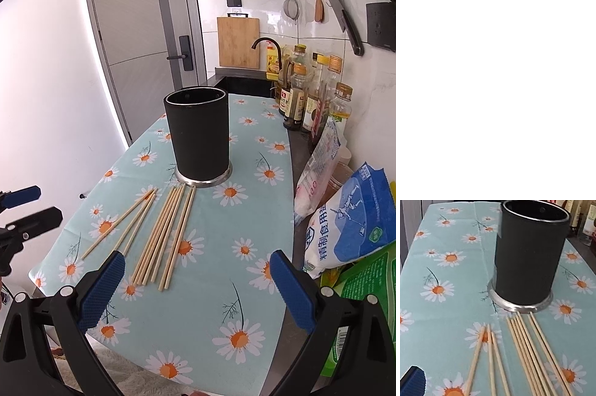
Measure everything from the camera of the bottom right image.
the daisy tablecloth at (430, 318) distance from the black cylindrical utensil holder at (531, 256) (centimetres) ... 18.6
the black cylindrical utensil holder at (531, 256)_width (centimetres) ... 10.0
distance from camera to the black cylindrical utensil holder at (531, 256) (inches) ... 11.7
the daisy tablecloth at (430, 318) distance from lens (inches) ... 13.0
